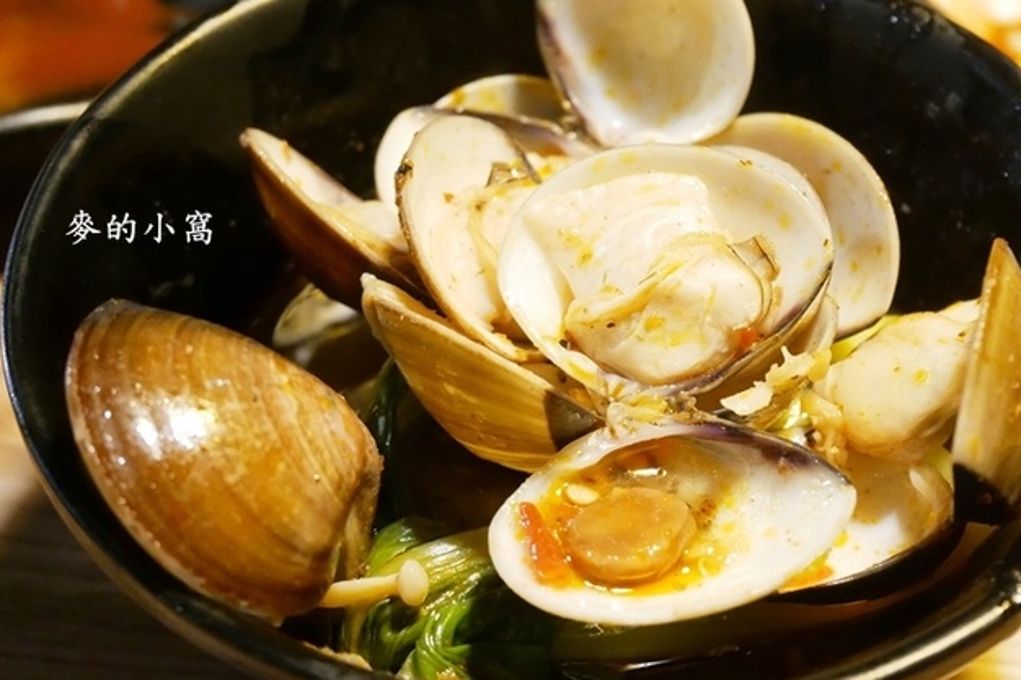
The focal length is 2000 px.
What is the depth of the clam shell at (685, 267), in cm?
25.2
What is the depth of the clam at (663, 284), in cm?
25.2
